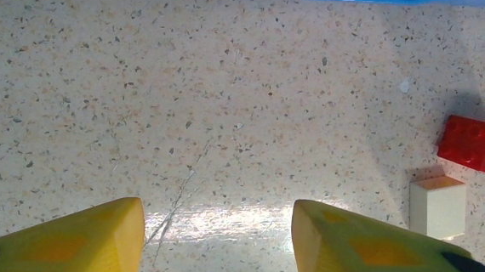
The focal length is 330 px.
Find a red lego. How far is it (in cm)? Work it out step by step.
Position in the image: (463, 140)
Opposite edges: (460, 164), (471, 119)
Apparent span = √((471 - 460)² + (164 - 119)²) = 46 px
Physical span ≈ 3.1 cm
Distance from the camera = focal length × physical span / apparent span = 330 × 3.1 / 46 = 22.2 cm
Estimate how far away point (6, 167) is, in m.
0.182
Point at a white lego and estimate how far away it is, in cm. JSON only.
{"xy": [436, 198], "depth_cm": 22.3}
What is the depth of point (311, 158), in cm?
21.8
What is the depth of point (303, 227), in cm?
8.2
